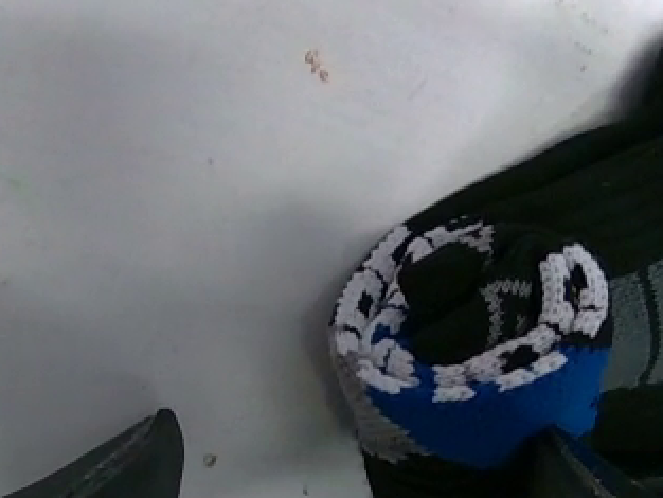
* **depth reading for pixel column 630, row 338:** 6.8in
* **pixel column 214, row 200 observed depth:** 5.7in
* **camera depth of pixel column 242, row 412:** 6.3in
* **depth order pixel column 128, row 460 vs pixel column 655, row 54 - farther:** pixel column 655, row 54
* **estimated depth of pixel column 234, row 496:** 6.4in
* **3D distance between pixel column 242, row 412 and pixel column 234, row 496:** 0.7in
